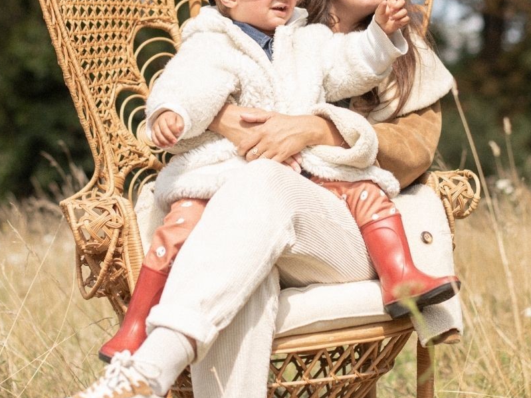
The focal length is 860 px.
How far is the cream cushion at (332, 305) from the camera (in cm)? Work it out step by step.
Endpoints: (277, 315), (381, 300)
True span ≈ 24.1 cm
Span in pixels = sqrt((381 - 277)^2 + (315 - 300)^2) = 105 px
Distance from the camera = focal length * true span / span in pixels = 860 * 24.1 / 105 = 197.4 cm
